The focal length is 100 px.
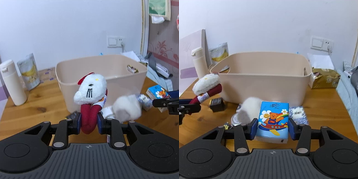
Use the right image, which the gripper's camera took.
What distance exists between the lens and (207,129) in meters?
0.241

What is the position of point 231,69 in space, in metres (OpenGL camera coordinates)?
(-0.154, 0.084, -0.405)

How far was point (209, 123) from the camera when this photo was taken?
0.258 m

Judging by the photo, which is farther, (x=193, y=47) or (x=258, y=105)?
(x=193, y=47)

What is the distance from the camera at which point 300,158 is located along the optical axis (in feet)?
0.154

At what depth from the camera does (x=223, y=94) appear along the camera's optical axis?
298 millimetres

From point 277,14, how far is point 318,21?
0.896 ft

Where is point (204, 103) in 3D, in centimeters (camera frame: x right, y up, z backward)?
(-24.2, -4.8, -32.9)

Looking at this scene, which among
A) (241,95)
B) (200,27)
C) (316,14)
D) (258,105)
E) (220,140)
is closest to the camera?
(220,140)

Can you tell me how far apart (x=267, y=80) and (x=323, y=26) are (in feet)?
2.015

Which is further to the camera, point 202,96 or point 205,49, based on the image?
point 205,49

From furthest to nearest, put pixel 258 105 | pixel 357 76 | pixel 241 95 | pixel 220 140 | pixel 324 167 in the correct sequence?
pixel 357 76 → pixel 241 95 → pixel 258 105 → pixel 220 140 → pixel 324 167

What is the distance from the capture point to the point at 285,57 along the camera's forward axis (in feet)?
1.282

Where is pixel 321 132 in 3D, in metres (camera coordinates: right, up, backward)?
(0.047, -0.038, -0.078)

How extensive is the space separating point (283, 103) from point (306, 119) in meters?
0.131

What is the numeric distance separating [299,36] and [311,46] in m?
0.104

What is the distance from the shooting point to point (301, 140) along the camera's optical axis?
0.067m

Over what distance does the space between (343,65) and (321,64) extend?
44.0 cm

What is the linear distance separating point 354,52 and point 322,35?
31.4cm

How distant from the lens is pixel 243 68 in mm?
443

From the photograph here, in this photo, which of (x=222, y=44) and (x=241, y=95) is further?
(x=222, y=44)

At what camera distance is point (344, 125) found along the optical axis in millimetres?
230

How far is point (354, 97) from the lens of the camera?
37.1 cm
